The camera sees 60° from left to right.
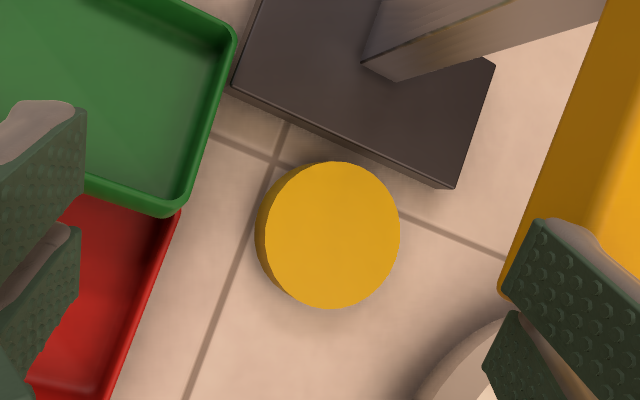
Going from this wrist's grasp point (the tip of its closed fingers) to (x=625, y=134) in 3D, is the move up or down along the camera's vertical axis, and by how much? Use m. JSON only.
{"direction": "up", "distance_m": 0.029}

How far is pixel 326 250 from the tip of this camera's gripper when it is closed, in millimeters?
194

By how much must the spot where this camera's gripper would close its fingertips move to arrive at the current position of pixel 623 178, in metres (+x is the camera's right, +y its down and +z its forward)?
(0.074, -0.019, -0.002)

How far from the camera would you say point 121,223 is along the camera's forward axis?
302 mm

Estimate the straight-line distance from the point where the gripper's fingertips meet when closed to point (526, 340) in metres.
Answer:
0.056

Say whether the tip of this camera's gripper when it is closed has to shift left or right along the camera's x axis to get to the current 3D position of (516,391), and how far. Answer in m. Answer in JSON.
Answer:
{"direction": "right", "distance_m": 0.049}

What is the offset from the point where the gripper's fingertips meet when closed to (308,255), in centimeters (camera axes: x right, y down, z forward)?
(-0.5, 1.9, 18.9)

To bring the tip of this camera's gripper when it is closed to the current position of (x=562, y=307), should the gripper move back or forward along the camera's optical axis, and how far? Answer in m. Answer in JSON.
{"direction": "back", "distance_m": 0.020}

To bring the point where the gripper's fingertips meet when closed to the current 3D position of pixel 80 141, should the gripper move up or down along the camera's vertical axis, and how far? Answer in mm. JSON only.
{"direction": "up", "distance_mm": 26}

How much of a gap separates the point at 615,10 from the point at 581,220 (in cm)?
6.0

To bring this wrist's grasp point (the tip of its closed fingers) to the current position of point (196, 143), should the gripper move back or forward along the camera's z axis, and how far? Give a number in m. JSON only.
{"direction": "forward", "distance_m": 0.144}

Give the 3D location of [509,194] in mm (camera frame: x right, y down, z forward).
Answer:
(138, -4, 407)

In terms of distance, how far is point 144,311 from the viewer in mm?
312

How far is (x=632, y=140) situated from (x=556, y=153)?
0.020 metres

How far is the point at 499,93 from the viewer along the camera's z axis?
0.400m

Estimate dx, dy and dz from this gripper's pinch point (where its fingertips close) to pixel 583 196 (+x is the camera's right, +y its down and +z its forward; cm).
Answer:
(6.6, -1.5, 0.2)

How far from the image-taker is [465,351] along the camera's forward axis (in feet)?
1.220

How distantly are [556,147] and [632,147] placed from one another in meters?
0.021

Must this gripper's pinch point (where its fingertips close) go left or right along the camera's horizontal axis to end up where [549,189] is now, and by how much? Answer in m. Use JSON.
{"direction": "right", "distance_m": 0.063}

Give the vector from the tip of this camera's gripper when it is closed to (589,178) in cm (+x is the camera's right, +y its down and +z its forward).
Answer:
(6.8, -1.9, 0.2)
